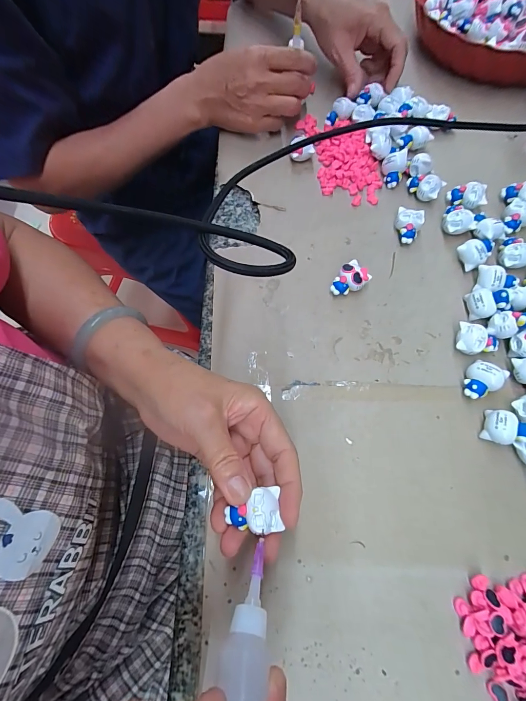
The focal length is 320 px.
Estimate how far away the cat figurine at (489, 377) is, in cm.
25.8
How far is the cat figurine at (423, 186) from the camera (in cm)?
32.3
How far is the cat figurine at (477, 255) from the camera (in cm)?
29.9
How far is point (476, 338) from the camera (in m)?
0.26
